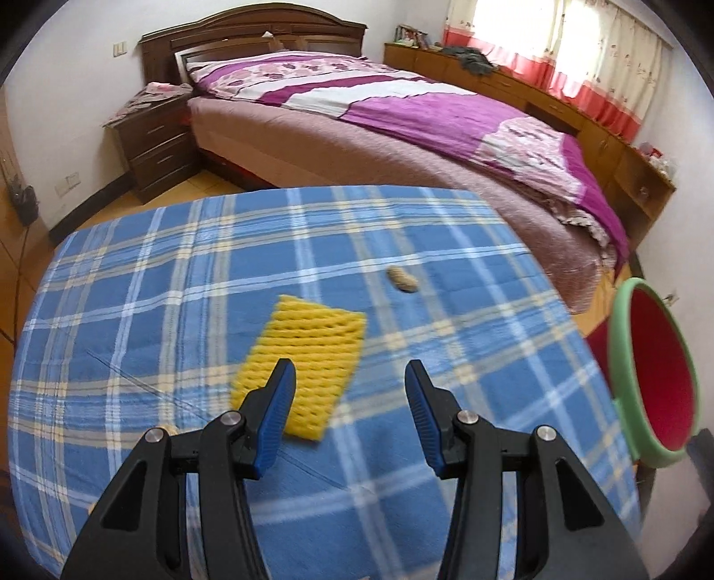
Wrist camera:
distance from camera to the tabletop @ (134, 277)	18.1 centimeters
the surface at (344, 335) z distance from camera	16.1 centimeters
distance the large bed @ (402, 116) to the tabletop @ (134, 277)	77.0 centimeters
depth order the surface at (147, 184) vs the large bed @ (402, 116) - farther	The surface at (147, 184)
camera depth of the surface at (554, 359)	17.7 centimeters
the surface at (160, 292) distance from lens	17.6 centimeters
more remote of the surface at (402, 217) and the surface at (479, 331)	The surface at (402, 217)
